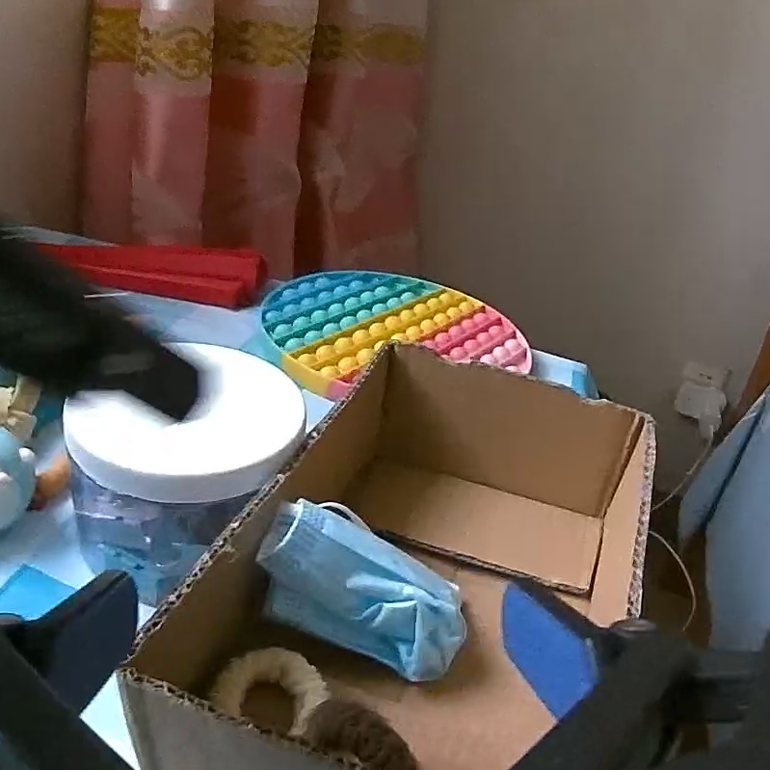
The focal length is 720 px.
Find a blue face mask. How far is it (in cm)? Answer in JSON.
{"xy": [344, 587], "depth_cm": 25.0}
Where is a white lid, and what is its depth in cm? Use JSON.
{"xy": [242, 431], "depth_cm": 27.3}
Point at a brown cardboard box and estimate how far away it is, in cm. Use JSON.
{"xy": [499, 474], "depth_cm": 36.1}
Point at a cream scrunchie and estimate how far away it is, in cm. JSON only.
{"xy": [275, 666], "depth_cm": 24.2}
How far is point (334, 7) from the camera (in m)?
0.742
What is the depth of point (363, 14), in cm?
76.6
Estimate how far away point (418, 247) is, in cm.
120.6
